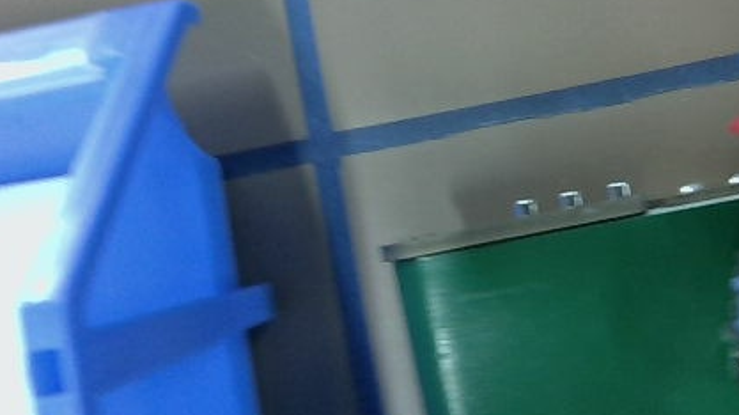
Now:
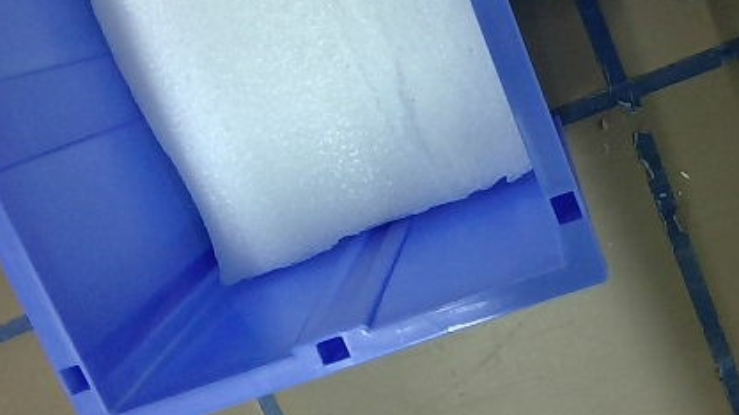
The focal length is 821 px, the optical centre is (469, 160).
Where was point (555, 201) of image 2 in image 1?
out of view
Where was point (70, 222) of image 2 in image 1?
out of view
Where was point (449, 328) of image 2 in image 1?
out of view
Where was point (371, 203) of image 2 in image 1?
out of view
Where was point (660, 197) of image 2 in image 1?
out of view
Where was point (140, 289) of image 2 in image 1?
out of view
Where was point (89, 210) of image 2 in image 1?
out of view
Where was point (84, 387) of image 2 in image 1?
out of view
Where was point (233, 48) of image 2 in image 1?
out of view
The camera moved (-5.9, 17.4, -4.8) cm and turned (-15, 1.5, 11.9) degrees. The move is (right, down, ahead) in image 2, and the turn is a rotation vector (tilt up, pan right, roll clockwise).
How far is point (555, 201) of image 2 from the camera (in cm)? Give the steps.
Match in image 1: out of view, so can't triangulate
Depth by eye: about 27.6 cm
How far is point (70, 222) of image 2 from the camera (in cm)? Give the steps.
Match in image 1: out of view, so can't triangulate
Depth by eye: about 31.8 cm
